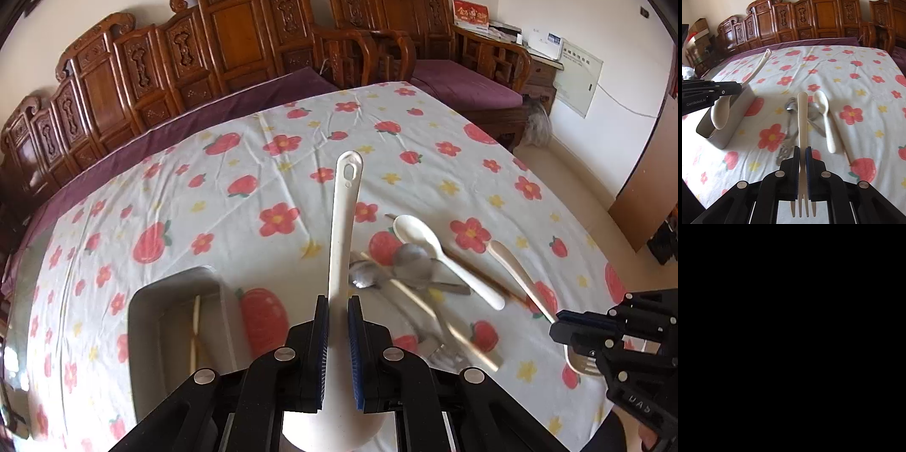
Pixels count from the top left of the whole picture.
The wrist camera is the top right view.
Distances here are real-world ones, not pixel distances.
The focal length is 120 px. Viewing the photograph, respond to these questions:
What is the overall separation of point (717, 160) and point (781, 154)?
0.593 ft

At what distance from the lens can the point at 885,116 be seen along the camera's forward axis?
0.710ft

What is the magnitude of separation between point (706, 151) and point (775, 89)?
0.955 ft

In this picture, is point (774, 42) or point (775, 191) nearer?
point (775, 191)

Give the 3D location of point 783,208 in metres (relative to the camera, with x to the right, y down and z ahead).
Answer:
(-0.021, 0.157, 0.153)

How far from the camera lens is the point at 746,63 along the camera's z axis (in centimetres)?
65.8

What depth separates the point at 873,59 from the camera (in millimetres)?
391

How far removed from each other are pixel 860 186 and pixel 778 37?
58.61 inches

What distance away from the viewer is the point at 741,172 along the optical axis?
213 millimetres

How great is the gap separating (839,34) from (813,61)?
0.84m

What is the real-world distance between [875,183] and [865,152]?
0.06 m

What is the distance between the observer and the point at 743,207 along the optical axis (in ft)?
0.16

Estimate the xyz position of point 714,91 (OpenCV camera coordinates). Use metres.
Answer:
(-0.094, -0.025, 0.119)

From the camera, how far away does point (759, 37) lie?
50.32 inches

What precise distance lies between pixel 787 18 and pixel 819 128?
132.9 centimetres

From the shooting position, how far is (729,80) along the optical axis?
562mm

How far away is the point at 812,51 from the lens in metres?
0.53

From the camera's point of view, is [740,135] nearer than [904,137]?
No

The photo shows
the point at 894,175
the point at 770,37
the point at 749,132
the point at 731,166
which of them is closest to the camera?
the point at 894,175

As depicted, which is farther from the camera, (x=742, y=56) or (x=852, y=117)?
(x=742, y=56)

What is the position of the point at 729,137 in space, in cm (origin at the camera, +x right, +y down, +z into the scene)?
(-16.8, 6.3, 28.0)

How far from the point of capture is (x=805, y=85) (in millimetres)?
352

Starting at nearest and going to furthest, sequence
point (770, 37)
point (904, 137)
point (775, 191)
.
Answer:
point (775, 191)
point (904, 137)
point (770, 37)
